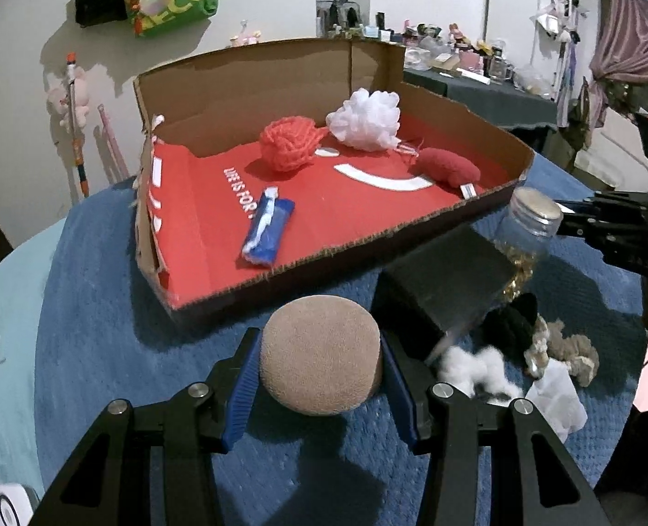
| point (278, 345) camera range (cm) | 10.8 |
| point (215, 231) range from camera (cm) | 22.2 |
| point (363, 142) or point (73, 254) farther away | point (363, 142) |
